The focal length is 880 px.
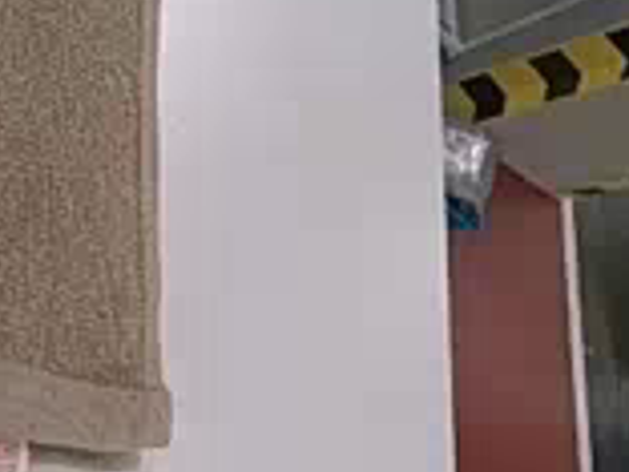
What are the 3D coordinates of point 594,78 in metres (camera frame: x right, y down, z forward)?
(0.656, -0.365, 2.148)

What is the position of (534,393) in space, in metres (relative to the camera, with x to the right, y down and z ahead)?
(0.675, 0.490, 2.716)

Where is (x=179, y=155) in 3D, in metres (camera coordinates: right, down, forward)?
(-0.044, -0.026, 0.287)

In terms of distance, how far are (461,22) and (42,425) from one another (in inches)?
88.41

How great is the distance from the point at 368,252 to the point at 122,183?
140mm

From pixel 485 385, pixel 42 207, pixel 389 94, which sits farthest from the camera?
pixel 485 385

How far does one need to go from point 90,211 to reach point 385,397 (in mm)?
165

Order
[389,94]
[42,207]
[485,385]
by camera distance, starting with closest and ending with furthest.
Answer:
[42,207] → [389,94] → [485,385]

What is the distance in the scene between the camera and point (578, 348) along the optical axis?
10.035ft

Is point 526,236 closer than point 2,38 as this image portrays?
No

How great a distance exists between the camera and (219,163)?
0.30 m

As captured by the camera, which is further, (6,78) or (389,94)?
(389,94)

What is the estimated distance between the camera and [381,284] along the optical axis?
0.37 m

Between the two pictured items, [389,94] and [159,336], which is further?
[389,94]

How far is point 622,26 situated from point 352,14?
187.2 centimetres

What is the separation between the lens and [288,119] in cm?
34.1

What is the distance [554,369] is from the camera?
2.86 m

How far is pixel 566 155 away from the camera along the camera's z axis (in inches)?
101.36

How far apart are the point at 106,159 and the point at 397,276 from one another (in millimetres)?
166

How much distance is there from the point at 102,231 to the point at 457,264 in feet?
7.25

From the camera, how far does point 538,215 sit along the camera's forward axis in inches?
116.11

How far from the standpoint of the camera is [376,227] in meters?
0.38

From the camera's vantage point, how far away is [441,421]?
0.39m
